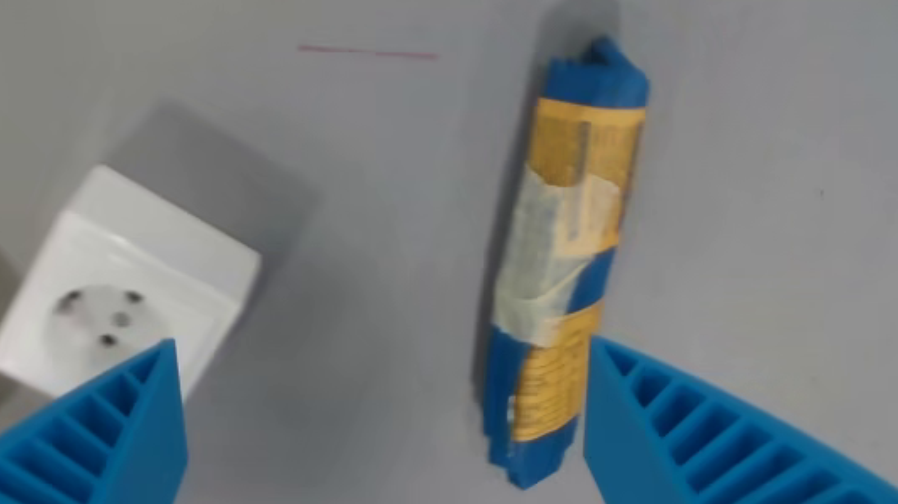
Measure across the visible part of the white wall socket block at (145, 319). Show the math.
True span: about 6.0 cm
Edge pixels: (35, 259), (211, 356)
Apparent span = sqrt((211 - 35)^2 + (356 - 259)^2) = 201 px
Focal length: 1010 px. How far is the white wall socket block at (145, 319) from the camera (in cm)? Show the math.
Depth = focal length * true span / apparent span = 1010 * 6.0 / 201 = 30.1 cm
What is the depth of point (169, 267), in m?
0.316
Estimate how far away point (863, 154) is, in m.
0.349
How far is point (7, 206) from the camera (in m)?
0.354
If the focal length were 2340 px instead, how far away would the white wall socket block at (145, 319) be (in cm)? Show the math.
Depth = focal length * true span / apparent span = 2340 * 6.0 / 201 = 69.9 cm
